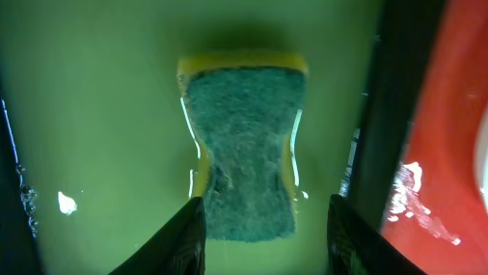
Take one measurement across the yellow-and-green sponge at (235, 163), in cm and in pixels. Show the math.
Physical size ≈ 9.5 cm
Edges: (229, 241), (244, 50)
Size in the image = √((244 - 229)² + (241 - 50)²) = 192 px
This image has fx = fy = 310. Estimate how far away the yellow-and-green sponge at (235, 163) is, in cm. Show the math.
Depth = focal length · physical size / size in the image = 310 · 9.5 / 192 = 15.3 cm
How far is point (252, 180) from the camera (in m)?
0.147
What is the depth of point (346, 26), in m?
0.149
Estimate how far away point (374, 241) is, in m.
0.069
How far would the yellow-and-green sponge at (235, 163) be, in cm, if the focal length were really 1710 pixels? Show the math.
Depth = focal length · physical size / size in the image = 1710 · 9.5 / 192 = 84.6 cm
